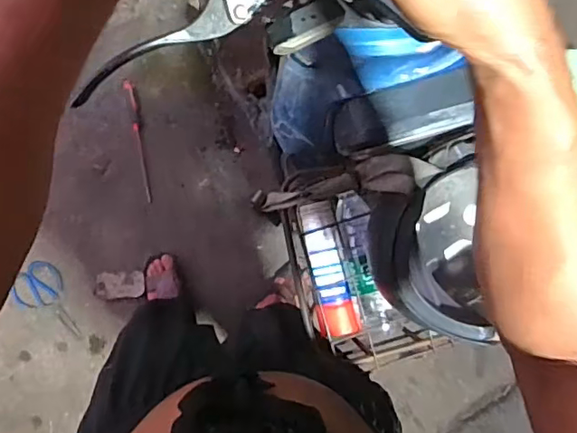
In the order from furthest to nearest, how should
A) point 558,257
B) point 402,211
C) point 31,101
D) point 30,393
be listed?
point 30,393 > point 402,211 > point 558,257 > point 31,101

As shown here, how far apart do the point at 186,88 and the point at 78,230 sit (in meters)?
0.45

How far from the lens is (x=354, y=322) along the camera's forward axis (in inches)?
31.35

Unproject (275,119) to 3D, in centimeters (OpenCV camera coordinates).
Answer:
(-1.8, -12.8, 72.0)

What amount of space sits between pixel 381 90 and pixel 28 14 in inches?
18.55

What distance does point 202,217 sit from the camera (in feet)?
4.58

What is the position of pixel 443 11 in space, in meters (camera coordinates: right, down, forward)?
(0.064, -0.084, 0.226)

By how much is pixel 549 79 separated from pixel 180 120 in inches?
49.55

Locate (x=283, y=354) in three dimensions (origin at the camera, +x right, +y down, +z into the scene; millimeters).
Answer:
(-6, 156, 620)

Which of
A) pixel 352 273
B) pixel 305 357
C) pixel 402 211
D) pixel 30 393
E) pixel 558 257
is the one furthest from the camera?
pixel 30 393

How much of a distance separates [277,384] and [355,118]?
30.8cm

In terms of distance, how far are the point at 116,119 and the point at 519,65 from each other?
127.2 centimetres

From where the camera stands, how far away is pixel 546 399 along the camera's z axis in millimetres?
321

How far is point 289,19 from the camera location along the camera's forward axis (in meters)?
0.48

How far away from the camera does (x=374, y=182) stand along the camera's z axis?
1.916ft

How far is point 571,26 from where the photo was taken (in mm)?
1641

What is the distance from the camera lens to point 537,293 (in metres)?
0.30

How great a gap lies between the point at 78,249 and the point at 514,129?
4.178 feet

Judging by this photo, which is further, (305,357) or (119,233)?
(119,233)

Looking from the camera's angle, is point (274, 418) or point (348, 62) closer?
point (274, 418)

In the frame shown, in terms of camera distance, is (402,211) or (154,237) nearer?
(402,211)

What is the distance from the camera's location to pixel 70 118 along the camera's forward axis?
1376 mm

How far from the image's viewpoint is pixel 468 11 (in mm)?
226
